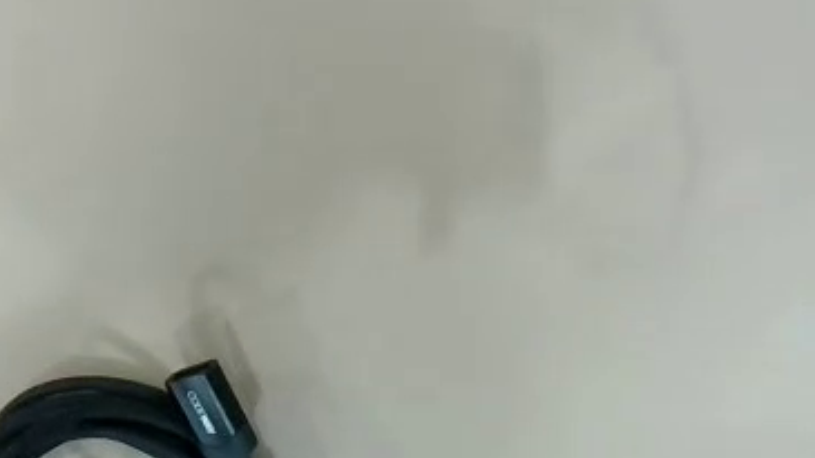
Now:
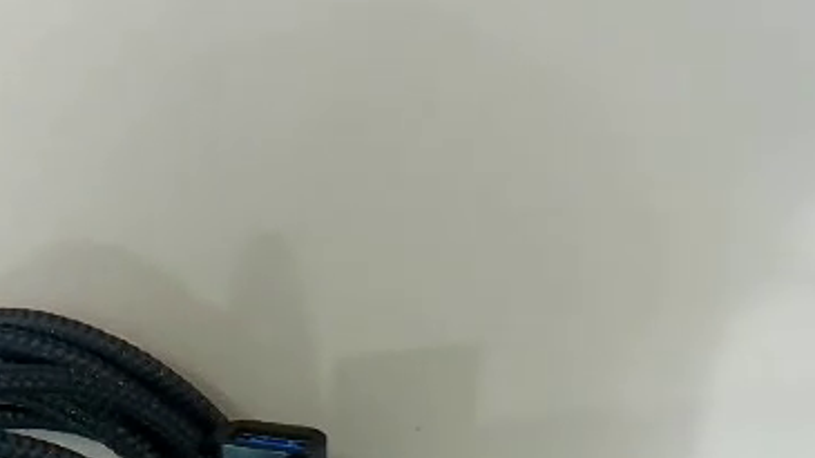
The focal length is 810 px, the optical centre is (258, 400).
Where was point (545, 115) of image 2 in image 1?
[335, 123]
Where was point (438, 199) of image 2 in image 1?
[296, 194]
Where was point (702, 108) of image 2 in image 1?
[427, 74]
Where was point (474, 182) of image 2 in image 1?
[311, 177]
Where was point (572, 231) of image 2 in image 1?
[378, 178]
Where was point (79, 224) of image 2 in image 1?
[119, 282]
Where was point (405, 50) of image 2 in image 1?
[246, 125]
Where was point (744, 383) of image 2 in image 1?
[533, 216]
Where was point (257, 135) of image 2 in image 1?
[190, 201]
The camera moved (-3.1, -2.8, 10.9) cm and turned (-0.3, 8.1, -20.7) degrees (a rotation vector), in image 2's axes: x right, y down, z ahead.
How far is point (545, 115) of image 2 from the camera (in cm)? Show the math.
Match in image 1: (335, 123)
Lens distortion: too large to triangulate
Estimated depth ≈ 12.8 cm
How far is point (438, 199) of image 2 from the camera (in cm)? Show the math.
Match in image 1: (296, 194)
Lens distortion: small
Corrected for the turn = (296, 194) rotated by (0.3, -8.1, 20.7) degrees = (255, 196)
Shift in x = 255 - 438 = -183 px
Pixels from centre = 255 - 258 = -3 px
Depth = (focal length · move right - pixels from centre · move ahead) / shift = (810 · (-3.1) - (-3) · 10.9) / (-183) = (-2511 - (-32.7)) / (-183) = -2478.3 / (-183) = 13.5 cm
